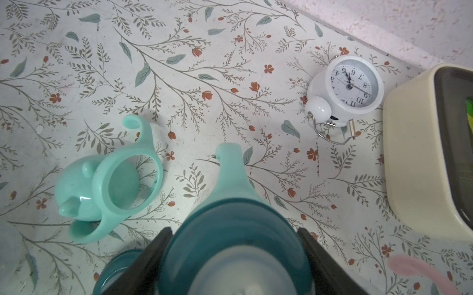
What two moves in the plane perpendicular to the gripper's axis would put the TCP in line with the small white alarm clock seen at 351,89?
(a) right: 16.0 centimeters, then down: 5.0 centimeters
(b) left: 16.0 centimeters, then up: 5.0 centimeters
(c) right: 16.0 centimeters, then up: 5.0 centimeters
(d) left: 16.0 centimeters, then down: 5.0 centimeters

c

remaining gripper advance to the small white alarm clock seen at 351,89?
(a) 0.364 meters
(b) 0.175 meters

b

